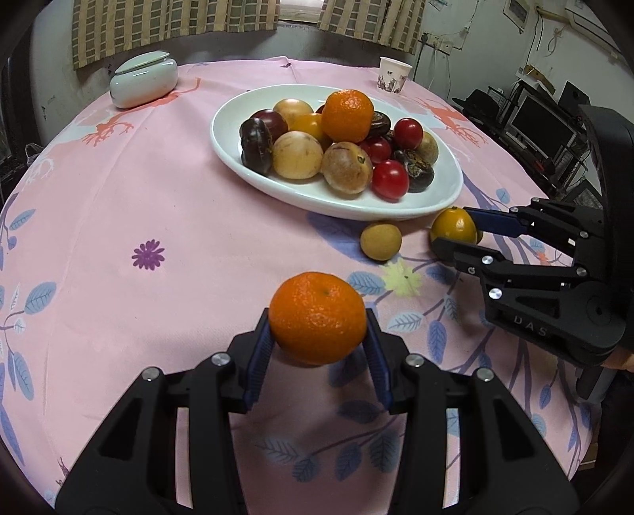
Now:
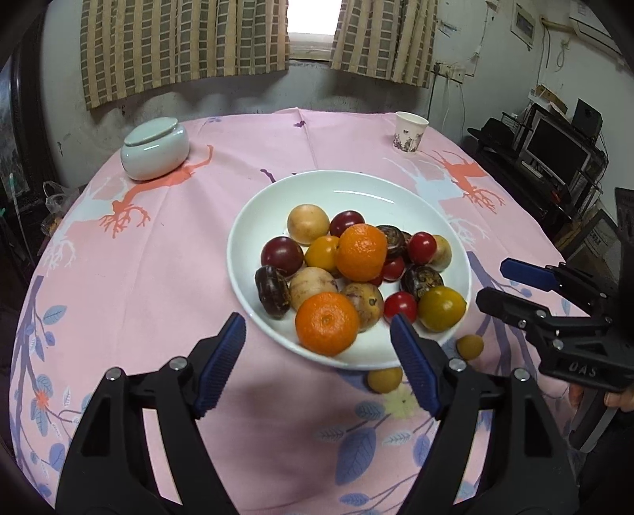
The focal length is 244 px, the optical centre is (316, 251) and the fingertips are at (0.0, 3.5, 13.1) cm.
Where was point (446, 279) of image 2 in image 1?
[434, 171]
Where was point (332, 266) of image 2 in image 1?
[317, 133]
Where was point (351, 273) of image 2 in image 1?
[337, 131]
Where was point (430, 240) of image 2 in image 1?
[416, 125]
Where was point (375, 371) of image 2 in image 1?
[370, 224]
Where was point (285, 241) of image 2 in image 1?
[271, 112]
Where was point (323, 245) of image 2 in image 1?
[308, 119]
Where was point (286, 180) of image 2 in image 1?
[273, 87]
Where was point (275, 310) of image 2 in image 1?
[257, 160]
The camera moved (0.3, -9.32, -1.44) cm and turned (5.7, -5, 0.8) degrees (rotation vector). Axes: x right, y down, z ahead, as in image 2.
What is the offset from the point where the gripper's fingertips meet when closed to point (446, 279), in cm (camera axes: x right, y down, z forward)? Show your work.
Match in image 1: (434, 171)
Lens distortion: too large to triangulate
Depth ≈ 24.1 cm
Right of the camera ≈ 14.3 cm
Down from the camera ≈ 3.1 cm
From the fingertips = (right, down, depth) - fingertips = (14.3, 3.1, 24.1) - (0.0, 3.5, 13.1) = (14.3, -0.4, 11.0) cm
Between the fingers? no
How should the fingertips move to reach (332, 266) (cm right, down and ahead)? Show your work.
Match in image 1: (317, 133)
Lens distortion: too large to triangulate
Depth ≈ 21.5 cm
Right of the camera = (x - centre x) × depth / focal length = (332 - 316) × 21.5 / 244 = 1.4 cm
Down from the camera = (y - centre y) × depth / focal length = (266 - 251) × 21.5 / 244 = 1.3 cm
From the fingertips = (right, down, depth) - fingertips = (1.4, 1.3, 21.5) - (0.0, 3.5, 13.1) = (1.4, -2.2, 8.4) cm
Between the fingers? no
